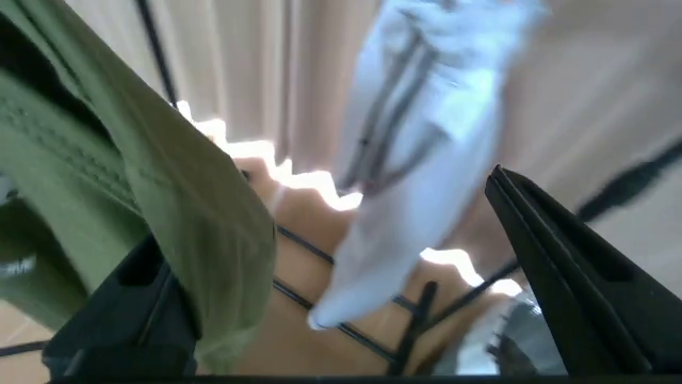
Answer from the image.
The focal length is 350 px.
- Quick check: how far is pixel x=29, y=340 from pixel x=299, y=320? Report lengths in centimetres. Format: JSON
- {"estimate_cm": 73.4}
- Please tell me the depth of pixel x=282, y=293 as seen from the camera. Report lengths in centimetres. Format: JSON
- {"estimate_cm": 99.9}
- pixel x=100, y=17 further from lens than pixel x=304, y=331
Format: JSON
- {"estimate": false}
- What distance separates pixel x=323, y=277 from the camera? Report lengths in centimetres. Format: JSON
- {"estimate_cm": 103.3}
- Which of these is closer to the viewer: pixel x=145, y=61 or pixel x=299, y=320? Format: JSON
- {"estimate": "pixel x=145, y=61"}
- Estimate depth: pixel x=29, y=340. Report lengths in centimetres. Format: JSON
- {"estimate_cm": 93.1}
